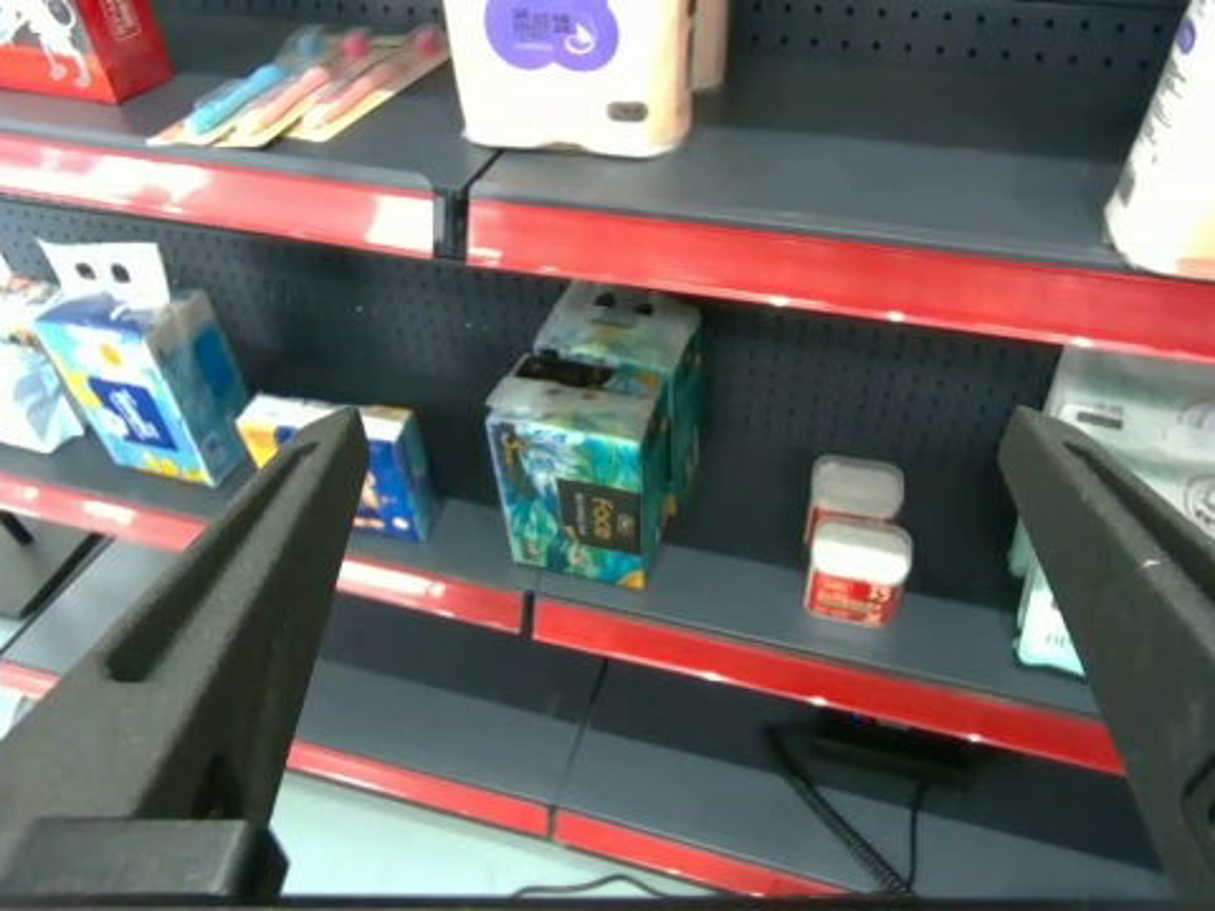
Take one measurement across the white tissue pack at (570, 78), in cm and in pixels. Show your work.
True size ≈ 15.0 cm
Edge pixels: (456, 78), (689, 78)
Size in the image = 689 − 456 = 233 px
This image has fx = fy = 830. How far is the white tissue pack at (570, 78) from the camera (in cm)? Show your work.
Distance from the camera = focal length × true size / size in the image = 830 × 15.0 / 233 = 53.4 cm
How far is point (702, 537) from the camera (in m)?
0.808
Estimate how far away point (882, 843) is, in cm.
93.1
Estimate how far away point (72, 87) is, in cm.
61.6
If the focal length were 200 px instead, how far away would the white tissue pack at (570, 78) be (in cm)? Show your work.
Distance from the camera = focal length × true size / size in the image = 200 × 15.0 / 233 = 12.9 cm
